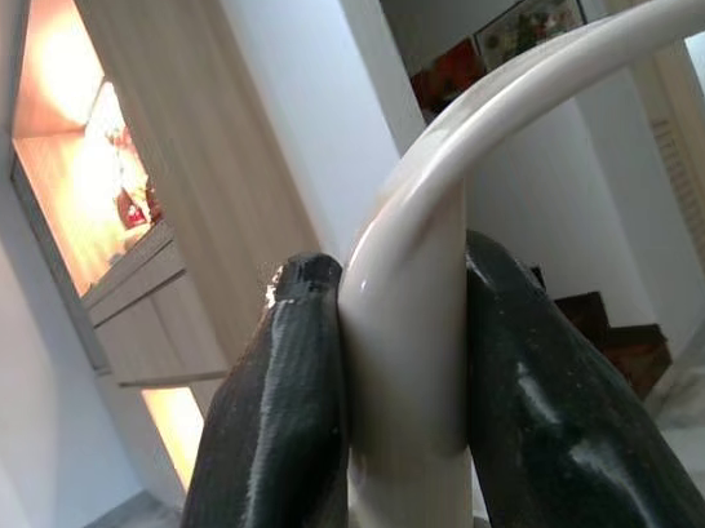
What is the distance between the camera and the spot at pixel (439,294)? approximately 2.8 inches
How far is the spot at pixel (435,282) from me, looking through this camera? approximately 2.8 inches
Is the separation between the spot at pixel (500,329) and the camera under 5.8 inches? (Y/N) Y
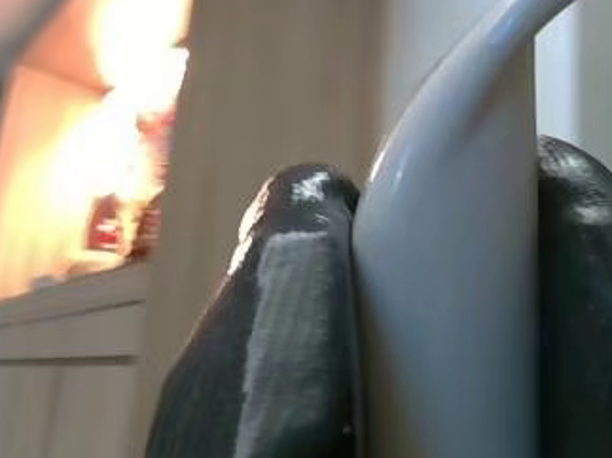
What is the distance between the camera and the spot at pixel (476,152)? approximately 2.8 inches
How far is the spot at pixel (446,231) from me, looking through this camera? approximately 2.8 inches
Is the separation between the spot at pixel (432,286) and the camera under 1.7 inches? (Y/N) N
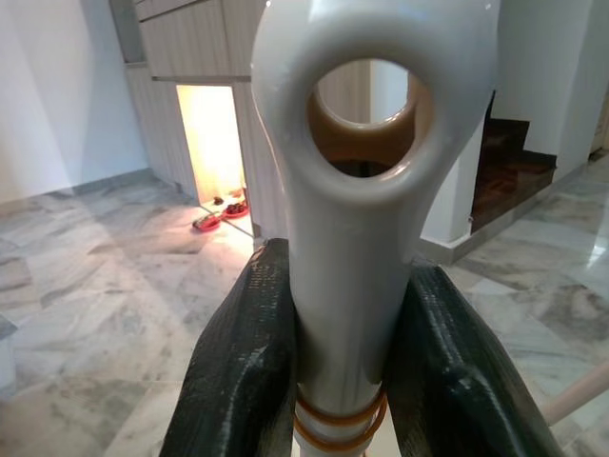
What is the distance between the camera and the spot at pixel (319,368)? approximately 2.9 inches
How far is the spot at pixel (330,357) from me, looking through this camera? approximately 2.8 inches
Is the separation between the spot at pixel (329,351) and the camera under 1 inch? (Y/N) N
